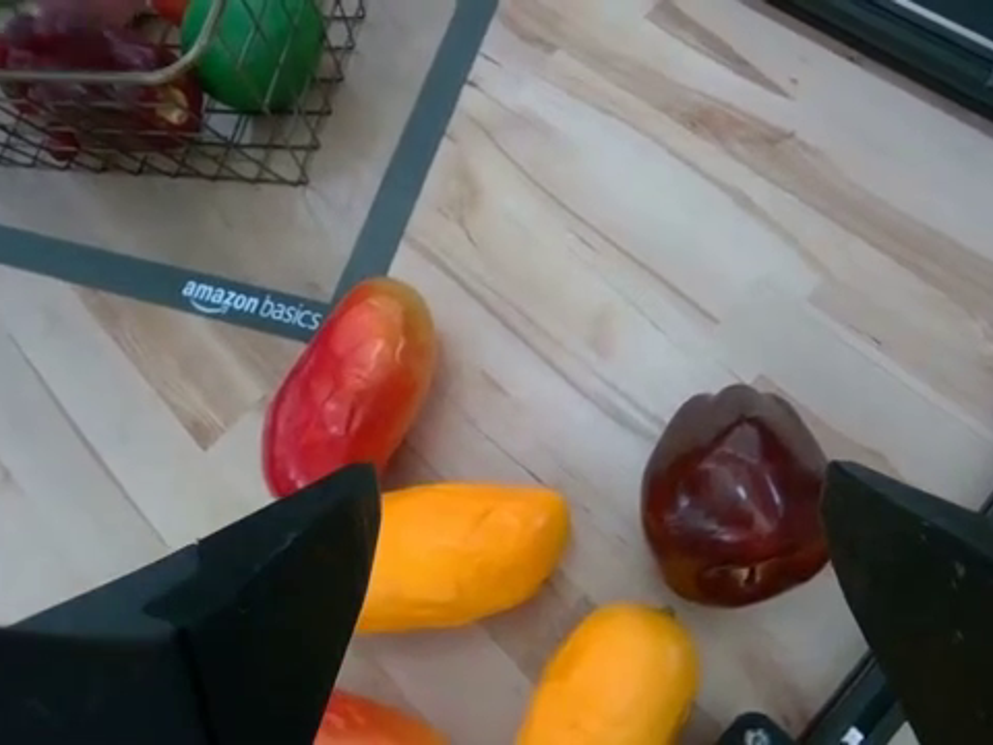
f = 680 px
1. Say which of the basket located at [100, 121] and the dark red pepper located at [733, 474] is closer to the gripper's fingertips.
dark red pepper
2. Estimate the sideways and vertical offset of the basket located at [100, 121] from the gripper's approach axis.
26.8 cm left, 5.8 cm up
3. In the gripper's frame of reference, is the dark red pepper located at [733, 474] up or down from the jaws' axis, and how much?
6.2 cm down
